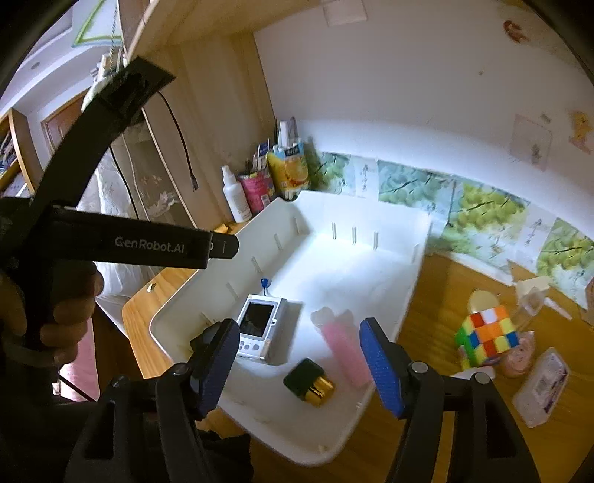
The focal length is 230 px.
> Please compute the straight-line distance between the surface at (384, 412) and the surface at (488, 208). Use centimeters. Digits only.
36.6
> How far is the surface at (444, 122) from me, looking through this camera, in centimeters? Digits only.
26.7
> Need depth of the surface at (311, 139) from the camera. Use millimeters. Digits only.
484
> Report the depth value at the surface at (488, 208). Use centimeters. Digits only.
29.6
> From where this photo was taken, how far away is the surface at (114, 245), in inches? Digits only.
2.7
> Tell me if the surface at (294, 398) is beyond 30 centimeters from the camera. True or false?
false
